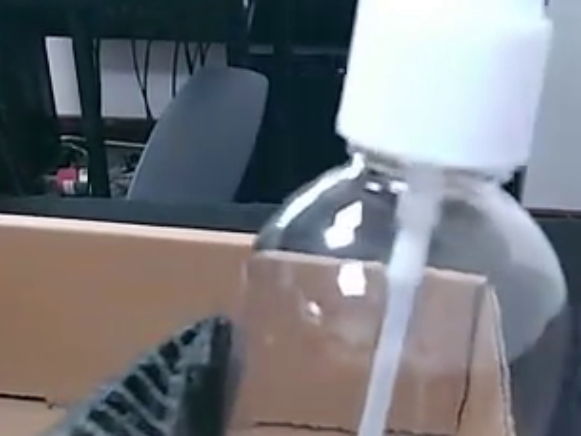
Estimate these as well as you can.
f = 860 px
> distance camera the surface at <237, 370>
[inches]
4.5 inches
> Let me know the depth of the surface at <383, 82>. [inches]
4.2 inches
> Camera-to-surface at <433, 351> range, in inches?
4.2 inches
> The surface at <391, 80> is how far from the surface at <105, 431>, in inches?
2.1 inches
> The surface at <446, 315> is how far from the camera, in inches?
4.2 inches
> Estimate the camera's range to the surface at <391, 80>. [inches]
4.1 inches
